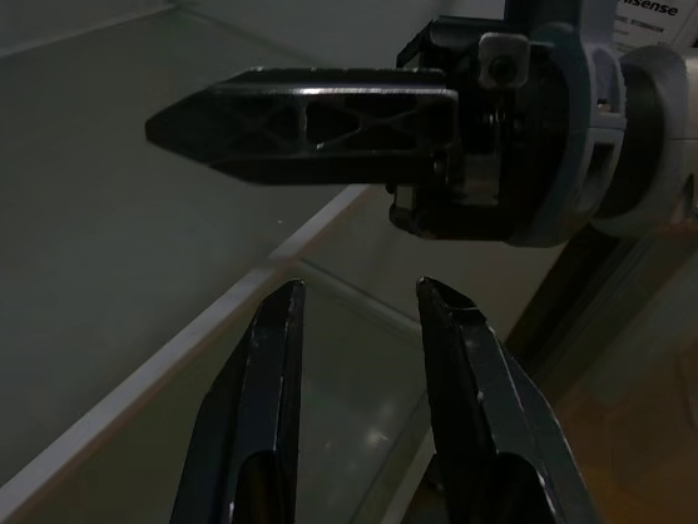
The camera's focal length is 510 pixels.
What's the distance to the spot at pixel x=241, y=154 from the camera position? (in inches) Approximately 4.4 inches.
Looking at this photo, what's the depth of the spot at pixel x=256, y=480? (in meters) Approximately 0.069 meters.
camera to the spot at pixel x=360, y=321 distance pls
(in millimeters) Approximately 578 millimeters.
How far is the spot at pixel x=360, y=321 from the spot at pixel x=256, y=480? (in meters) Approximately 0.511 meters.
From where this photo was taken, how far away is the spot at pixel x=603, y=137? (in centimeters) Approximately 11.9 centimeters.
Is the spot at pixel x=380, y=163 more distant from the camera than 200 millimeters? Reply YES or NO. NO.
